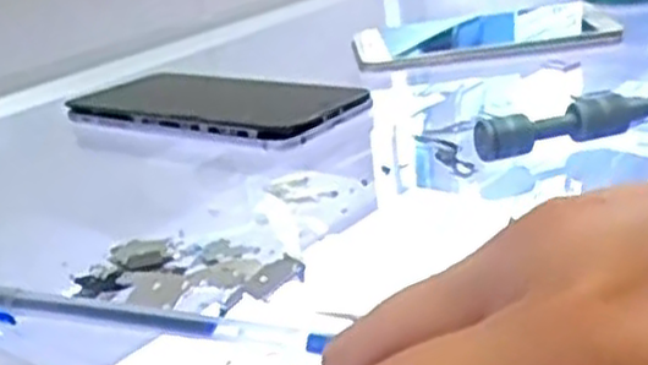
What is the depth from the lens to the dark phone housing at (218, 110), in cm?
46.9
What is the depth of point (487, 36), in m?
0.536
